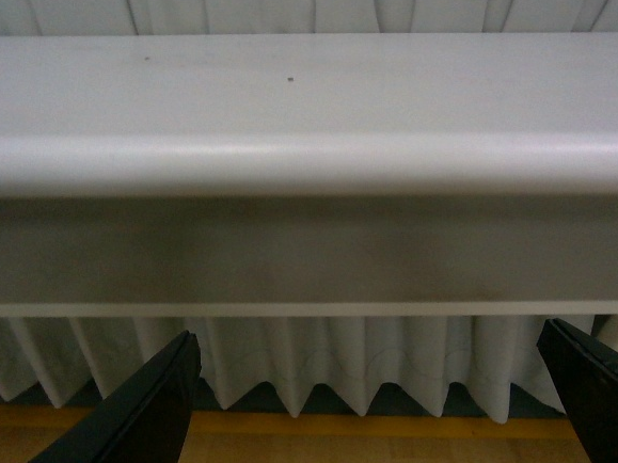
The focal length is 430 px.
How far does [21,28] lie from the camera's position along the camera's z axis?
19.50 inches

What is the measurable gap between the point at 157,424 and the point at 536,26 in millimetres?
564

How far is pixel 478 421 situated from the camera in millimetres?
830

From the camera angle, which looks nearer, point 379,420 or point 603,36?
point 603,36

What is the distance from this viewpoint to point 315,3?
0.485 metres

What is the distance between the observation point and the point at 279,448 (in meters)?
0.804

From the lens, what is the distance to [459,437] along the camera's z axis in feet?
2.639

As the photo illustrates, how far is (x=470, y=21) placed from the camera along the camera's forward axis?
0.483m

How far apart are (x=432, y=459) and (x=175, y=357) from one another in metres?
0.838

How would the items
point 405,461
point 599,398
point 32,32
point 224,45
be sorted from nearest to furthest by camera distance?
point 599,398 < point 224,45 < point 32,32 < point 405,461

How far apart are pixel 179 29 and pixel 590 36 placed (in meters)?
0.460

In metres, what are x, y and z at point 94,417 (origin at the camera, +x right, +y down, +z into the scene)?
(-0.037, 0.032, 0.073)

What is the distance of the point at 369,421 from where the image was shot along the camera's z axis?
0.842 meters

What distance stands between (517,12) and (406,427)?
73.0 centimetres

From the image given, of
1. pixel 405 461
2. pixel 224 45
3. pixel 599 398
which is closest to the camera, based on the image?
pixel 599 398

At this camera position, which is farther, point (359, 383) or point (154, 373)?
point (359, 383)

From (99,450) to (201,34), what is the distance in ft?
1.617

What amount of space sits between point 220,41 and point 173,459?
443 mm

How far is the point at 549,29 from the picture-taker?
484 millimetres

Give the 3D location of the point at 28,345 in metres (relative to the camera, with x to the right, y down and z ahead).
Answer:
(-0.532, 0.216, 0.804)

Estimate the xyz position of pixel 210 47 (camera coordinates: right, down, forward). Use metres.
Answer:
(-0.098, -0.183, 0.426)

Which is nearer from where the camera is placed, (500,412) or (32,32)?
(32,32)

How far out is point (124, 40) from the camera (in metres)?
0.465
